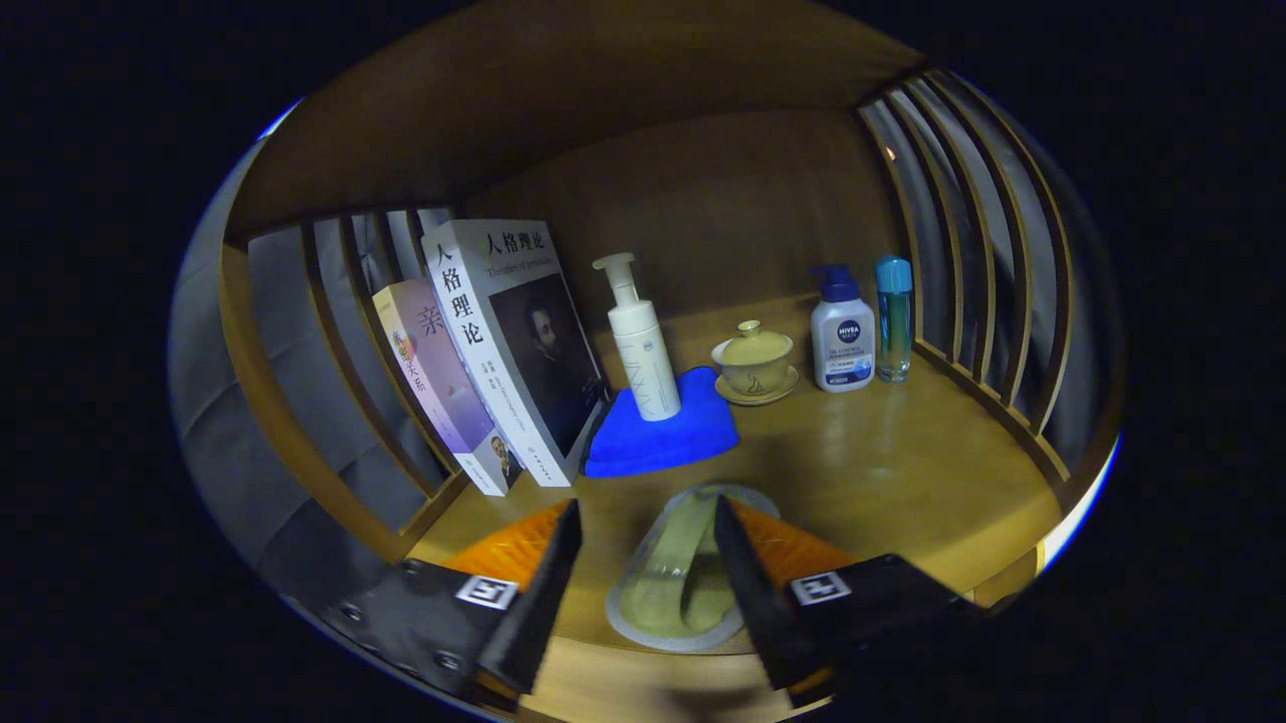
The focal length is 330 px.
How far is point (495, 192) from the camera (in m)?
0.330
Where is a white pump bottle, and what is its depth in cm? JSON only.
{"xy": [636, 329], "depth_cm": 28.0}
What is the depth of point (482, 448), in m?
0.259
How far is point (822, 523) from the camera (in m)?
0.168
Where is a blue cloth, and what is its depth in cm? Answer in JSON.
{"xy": [636, 445], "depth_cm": 27.3}
